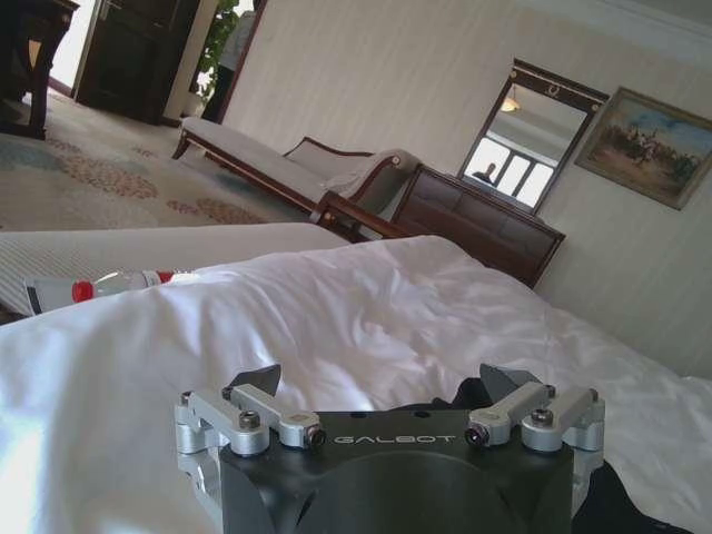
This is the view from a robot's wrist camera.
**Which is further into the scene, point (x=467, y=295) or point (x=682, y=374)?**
point (x=682, y=374)

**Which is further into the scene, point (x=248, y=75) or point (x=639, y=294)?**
point (x=248, y=75)

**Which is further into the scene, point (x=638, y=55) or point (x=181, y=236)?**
point (x=638, y=55)

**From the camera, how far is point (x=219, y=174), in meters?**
3.77

